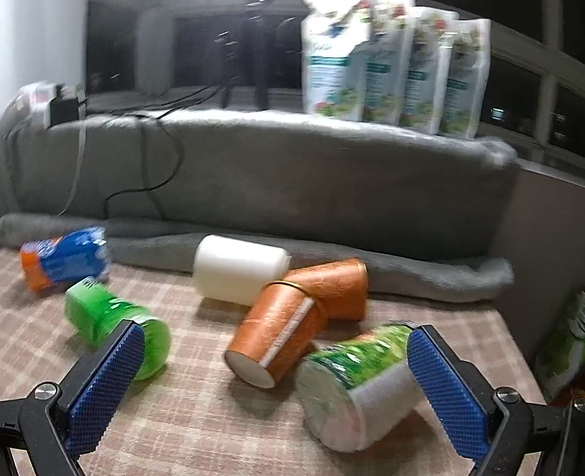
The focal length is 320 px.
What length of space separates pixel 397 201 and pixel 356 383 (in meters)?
0.27

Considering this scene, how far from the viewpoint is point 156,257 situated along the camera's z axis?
0.40 metres

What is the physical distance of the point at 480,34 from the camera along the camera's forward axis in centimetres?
36.8

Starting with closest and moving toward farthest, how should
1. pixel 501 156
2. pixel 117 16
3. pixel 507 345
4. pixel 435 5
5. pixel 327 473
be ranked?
pixel 327 473 → pixel 507 345 → pixel 501 156 → pixel 117 16 → pixel 435 5

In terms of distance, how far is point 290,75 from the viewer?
1.04 meters

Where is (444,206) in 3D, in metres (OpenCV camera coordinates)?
(0.204, -0.042, 0.390)

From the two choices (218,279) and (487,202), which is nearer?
(218,279)

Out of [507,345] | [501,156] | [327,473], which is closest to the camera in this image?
[327,473]

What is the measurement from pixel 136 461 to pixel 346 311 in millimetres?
243

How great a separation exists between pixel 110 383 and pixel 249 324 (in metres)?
0.19

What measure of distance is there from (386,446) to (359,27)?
0.51 m

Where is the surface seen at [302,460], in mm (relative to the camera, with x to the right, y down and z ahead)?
(10, 170, 200)

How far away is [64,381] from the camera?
6.5 cm

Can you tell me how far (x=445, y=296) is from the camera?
0.37 metres

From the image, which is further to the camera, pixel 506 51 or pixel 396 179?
pixel 506 51

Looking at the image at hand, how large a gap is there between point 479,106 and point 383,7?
0.22 meters

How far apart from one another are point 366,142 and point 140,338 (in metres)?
0.33

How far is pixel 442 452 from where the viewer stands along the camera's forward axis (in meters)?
0.20

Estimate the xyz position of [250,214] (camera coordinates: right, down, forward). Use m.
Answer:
(-0.056, -0.031, 0.414)

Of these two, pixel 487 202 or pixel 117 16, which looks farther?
pixel 117 16

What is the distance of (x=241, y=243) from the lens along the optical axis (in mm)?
349

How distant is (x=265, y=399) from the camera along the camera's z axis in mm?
253

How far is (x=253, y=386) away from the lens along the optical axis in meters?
0.27
